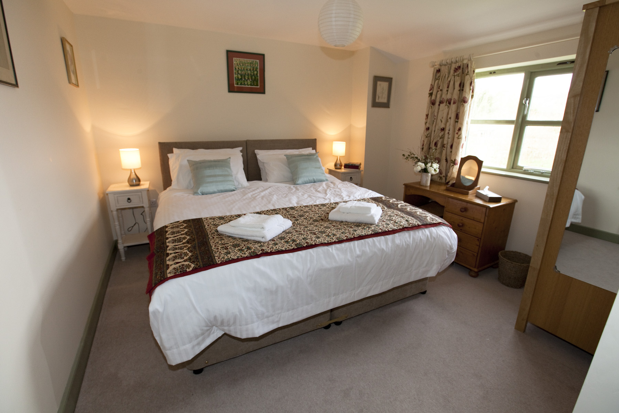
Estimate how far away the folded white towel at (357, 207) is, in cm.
219.5
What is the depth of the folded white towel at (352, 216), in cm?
217.8
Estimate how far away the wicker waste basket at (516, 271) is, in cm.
272.1
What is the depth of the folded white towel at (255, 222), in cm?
197.6
